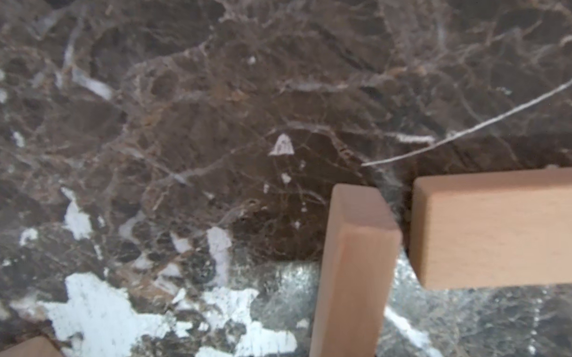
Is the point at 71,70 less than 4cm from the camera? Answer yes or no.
no
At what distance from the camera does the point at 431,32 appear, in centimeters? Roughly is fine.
8
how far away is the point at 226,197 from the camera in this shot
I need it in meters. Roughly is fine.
0.10
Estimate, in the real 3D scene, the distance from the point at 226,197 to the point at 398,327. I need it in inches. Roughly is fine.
3
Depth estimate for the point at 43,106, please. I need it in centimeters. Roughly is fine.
10
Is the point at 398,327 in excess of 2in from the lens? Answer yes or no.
yes
